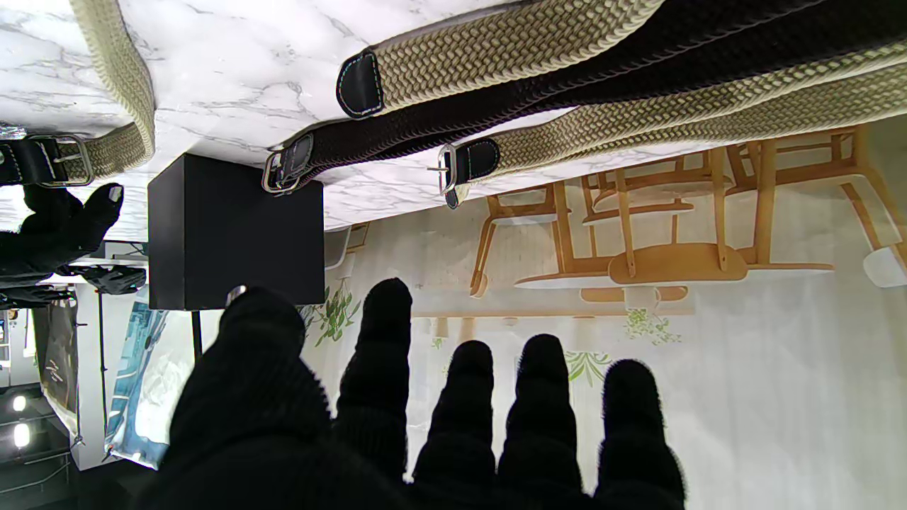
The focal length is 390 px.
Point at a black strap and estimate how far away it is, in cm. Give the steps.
Position in the image: (26, 167)
Opposite edges: (31, 139), (33, 183)
Apparent size = √((33 − 31)² + (183 − 139)²) = 44 px
Real size ≈ 3.2 cm
Distance from the camera = focal length × real size ÷ apparent size = 390 × 3.2 ÷ 44 = 28.4 cm
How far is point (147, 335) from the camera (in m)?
2.166
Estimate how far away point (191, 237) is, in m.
0.354
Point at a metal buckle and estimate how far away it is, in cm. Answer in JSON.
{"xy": [71, 137], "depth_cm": 30.5}
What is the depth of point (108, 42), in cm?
18.6
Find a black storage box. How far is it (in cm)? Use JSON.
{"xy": [234, 236], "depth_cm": 38.3}
